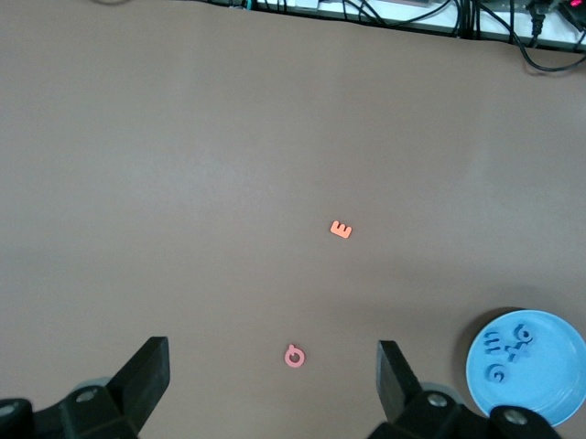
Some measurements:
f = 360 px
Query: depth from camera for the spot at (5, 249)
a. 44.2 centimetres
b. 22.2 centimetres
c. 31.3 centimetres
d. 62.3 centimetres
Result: d
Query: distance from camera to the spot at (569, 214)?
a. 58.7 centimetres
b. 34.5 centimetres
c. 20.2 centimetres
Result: a
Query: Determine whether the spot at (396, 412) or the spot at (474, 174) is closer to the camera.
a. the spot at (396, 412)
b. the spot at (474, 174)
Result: a
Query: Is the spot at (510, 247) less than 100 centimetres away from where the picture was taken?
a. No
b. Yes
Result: b
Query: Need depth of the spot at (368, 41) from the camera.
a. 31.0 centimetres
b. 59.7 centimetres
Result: b
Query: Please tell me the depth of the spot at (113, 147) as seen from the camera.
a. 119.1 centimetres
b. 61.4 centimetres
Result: b
